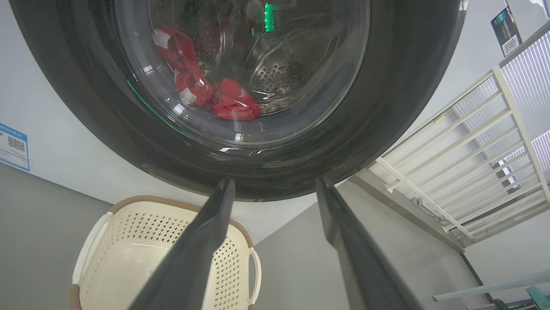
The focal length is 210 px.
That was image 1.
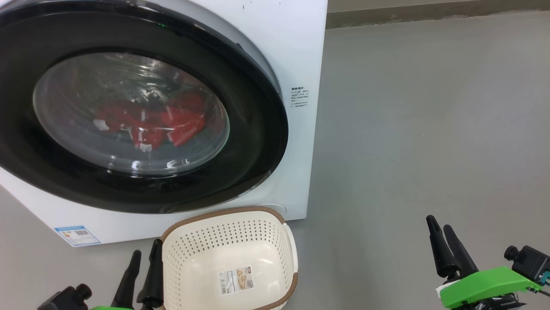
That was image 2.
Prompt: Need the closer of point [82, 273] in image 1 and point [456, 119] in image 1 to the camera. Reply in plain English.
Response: Of point [82, 273] in image 1 and point [456, 119] in image 1, the shallower in depth is point [82, 273] in image 1.

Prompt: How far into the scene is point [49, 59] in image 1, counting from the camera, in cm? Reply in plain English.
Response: From the lens, point [49, 59] in image 1 is about 22.6 cm away.

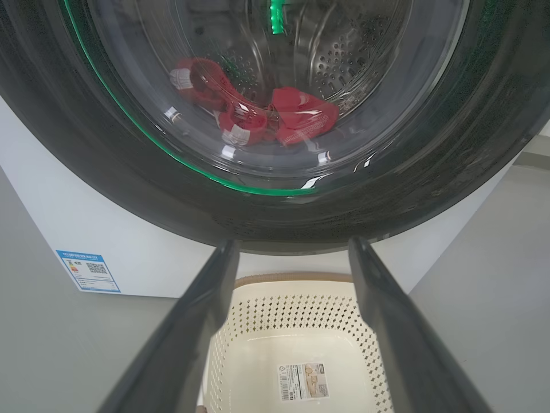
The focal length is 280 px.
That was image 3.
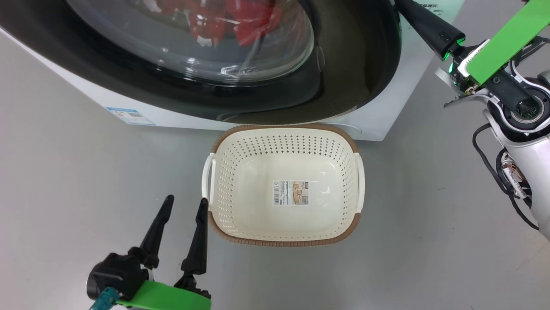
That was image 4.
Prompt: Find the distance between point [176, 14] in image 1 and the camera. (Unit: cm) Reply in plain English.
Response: The range from the camera to point [176, 14] in image 1 is 31.4 cm.

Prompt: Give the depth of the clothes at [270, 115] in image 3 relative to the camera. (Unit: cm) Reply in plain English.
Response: The depth of the clothes at [270, 115] in image 3 is 35.7 cm.

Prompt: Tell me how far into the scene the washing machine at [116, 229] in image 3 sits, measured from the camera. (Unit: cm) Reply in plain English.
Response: The camera is separated from the washing machine at [116, 229] in image 3 by 38.9 cm.

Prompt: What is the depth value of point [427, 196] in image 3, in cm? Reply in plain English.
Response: Relative to the camera, point [427, 196] in image 3 sits at a depth of 27.8 cm.

